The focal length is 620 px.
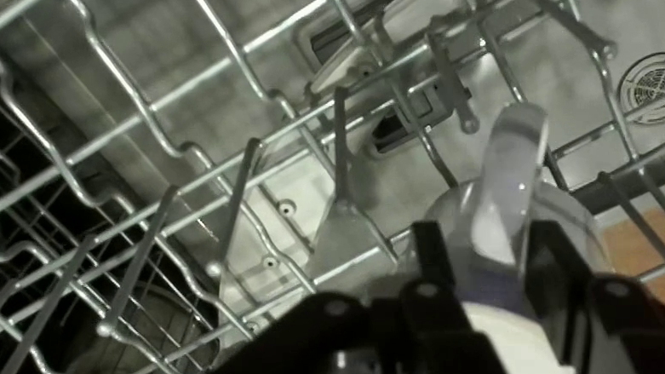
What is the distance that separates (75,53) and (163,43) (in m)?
0.088

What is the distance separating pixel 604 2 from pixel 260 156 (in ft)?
1.609

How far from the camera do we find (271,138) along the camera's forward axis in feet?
0.847

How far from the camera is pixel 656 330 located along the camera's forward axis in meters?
0.107

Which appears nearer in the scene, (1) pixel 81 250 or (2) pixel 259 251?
(1) pixel 81 250

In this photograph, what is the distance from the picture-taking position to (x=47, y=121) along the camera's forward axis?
69.2cm

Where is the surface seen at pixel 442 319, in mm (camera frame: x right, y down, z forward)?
(21, 25, 116)

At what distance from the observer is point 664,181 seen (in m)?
0.660

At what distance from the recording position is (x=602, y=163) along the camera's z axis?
0.689m

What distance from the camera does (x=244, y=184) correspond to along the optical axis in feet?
0.803

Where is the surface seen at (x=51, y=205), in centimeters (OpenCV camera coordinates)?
(-30.3, 2.1, 70.0)

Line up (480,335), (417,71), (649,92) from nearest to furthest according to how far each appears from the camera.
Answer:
(480,335) → (417,71) → (649,92)

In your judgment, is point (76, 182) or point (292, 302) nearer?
point (76, 182)

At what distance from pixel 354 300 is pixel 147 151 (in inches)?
24.45

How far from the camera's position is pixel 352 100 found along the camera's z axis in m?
0.246

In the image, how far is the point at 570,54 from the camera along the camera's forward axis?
636 millimetres

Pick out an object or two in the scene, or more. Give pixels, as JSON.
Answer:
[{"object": "handle", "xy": [512, 152]}]

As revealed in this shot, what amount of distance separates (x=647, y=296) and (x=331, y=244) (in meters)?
0.188
